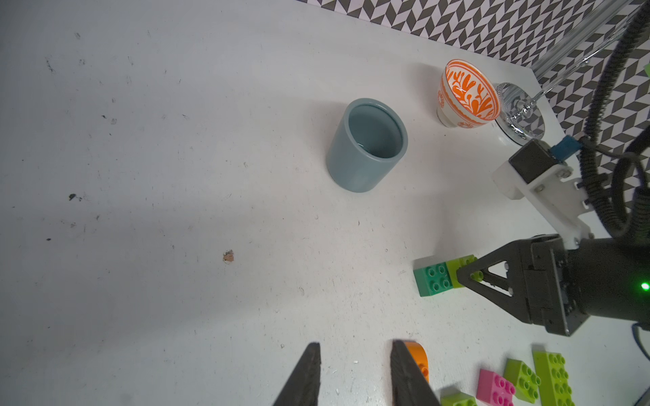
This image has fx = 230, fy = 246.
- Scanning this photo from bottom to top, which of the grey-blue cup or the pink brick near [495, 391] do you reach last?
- The grey-blue cup.
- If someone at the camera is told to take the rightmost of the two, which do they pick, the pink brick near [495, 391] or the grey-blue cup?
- The pink brick.
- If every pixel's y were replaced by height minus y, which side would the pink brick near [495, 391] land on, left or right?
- Right.
